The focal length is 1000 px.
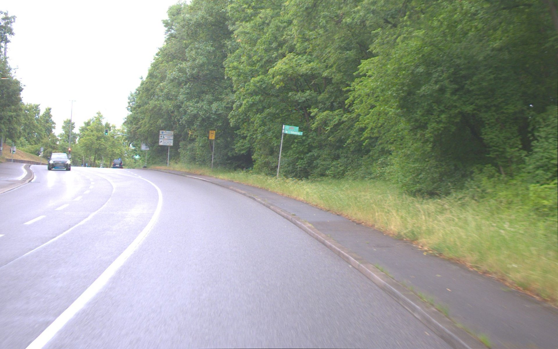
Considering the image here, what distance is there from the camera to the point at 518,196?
2099cm

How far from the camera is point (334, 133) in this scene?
159 ft

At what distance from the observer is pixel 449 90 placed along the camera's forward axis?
952 inches

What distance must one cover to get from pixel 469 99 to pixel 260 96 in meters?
29.1

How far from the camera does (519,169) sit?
2369 centimetres

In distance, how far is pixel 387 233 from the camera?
61.8 feet

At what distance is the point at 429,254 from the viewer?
49.5 ft

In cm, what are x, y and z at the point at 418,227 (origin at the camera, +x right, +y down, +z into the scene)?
(253, 100, 1778)

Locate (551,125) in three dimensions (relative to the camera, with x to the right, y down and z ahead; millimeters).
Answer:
(6366, -1040, 23073)

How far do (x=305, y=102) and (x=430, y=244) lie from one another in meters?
35.5

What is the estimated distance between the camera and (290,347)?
26.5 feet

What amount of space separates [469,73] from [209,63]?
1913 inches

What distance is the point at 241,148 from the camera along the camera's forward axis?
72.8m

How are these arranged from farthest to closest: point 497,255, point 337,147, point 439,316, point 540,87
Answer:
point 337,147, point 540,87, point 497,255, point 439,316

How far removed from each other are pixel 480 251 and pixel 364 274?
158 centimetres

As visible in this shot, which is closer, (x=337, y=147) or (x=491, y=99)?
(x=491, y=99)

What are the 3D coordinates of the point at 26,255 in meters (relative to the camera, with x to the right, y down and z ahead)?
(-3.84, 1.29, 15.27)

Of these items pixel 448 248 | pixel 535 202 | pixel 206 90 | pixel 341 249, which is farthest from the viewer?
pixel 206 90

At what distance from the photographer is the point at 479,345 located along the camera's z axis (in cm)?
771

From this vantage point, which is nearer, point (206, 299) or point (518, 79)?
point (206, 299)

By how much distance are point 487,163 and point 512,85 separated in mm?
2991

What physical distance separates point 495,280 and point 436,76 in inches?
502

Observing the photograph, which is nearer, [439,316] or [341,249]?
[439,316]
